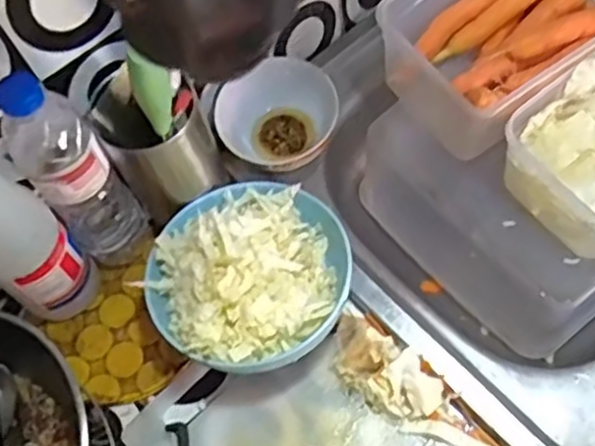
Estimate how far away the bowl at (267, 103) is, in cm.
66.4
